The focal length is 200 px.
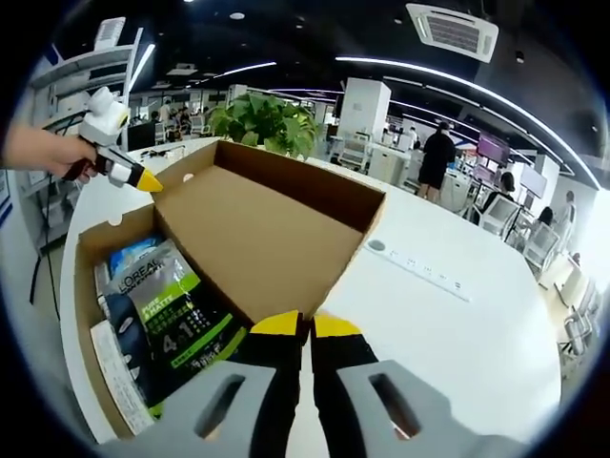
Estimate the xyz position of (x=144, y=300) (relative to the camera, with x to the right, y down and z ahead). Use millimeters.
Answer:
(-159, 74, 141)

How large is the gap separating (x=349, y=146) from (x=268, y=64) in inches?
142.16

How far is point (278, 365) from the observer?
2.45 inches

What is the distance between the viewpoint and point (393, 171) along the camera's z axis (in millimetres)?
2737

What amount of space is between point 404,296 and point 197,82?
7.417 metres

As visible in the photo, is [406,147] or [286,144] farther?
[406,147]

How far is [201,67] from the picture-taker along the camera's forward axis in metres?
3.905

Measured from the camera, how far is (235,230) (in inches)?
8.12

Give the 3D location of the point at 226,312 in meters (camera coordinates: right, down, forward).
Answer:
(-0.067, 0.073, 0.149)

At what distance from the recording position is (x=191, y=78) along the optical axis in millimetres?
4334

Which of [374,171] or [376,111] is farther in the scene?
[376,111]

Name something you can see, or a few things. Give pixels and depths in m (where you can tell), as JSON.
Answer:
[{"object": "white power strip", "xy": [419, 267], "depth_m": 0.370}, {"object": "potted green plant", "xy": [267, 119], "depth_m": 0.513}, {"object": "person", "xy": [437, 157], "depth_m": 2.071}, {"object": "table", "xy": [457, 334], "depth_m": 0.220}, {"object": "brown cardboard shoe box", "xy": [89, 263]}]

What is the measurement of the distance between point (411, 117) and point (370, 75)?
6.632 feet

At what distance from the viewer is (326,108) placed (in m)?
5.243

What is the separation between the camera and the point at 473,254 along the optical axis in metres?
0.452

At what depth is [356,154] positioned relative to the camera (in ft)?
9.879

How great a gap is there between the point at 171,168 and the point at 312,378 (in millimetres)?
352

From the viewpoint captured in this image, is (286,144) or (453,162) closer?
(286,144)
